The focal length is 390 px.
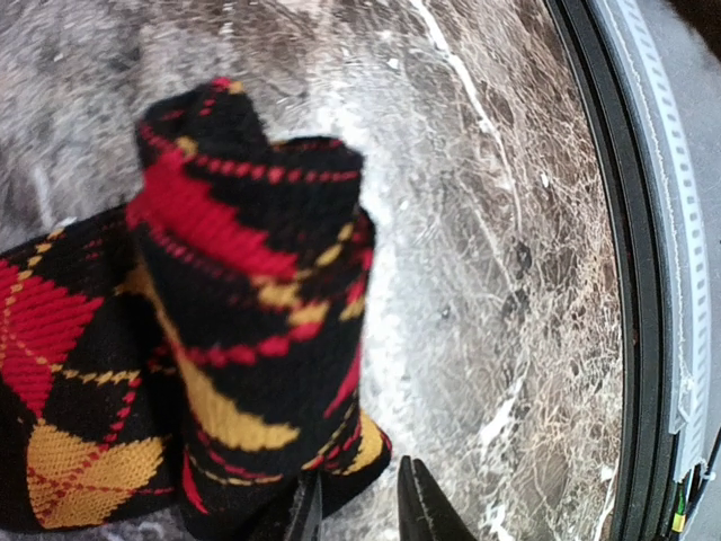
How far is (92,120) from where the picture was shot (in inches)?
3.23

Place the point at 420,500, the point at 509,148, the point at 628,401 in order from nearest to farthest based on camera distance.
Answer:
the point at 420,500 → the point at 509,148 → the point at 628,401

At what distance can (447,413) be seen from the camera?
0.113 meters

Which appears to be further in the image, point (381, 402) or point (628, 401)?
point (628, 401)

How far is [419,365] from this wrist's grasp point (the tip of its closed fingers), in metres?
0.037

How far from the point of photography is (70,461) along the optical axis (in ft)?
0.208

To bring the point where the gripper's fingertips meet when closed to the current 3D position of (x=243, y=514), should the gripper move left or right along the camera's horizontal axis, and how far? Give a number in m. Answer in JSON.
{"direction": "left", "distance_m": 0.026}

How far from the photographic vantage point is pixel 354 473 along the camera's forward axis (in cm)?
8.8

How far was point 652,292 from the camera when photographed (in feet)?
0.520

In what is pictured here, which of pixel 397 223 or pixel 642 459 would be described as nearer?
pixel 397 223

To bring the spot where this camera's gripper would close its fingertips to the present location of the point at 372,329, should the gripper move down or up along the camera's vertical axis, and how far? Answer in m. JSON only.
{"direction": "up", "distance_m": 0.038}

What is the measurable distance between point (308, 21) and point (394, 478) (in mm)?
144

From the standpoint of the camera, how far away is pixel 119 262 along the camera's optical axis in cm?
6.5

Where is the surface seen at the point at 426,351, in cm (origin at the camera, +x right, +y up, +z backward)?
(2.2, -2.3, -11.1)

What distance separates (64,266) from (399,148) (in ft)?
0.306

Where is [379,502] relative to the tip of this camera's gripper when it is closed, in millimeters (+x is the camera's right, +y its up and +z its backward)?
(6, -17, -12)

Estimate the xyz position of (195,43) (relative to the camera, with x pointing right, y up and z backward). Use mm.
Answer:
(-45, 66, -92)

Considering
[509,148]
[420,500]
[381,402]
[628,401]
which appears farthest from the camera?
[628,401]

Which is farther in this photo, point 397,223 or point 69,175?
point 397,223

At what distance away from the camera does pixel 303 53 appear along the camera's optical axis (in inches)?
4.03

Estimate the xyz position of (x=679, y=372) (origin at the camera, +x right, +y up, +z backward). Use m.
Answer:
(0.194, -0.059, -0.165)

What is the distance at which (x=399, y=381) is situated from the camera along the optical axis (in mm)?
108

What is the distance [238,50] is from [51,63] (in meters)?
0.057

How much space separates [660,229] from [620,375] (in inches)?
3.32

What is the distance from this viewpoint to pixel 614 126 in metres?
0.153

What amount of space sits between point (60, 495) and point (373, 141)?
0.416 ft

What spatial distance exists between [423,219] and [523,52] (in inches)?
3.71
